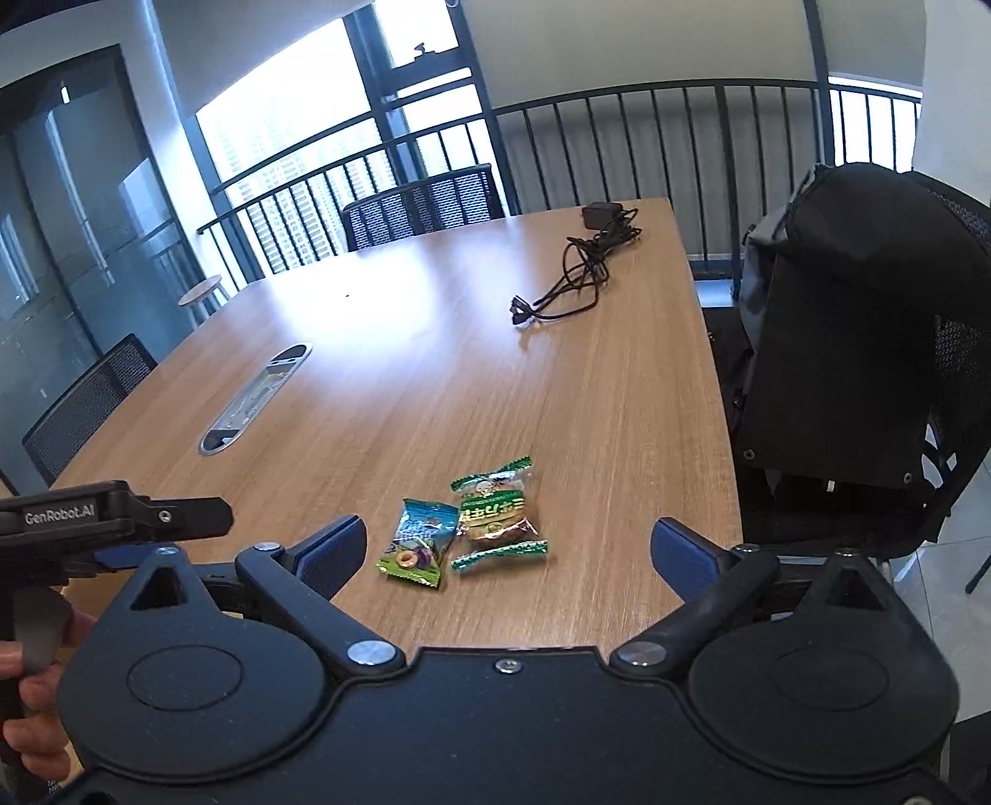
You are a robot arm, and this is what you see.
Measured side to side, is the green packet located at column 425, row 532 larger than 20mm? Yes.
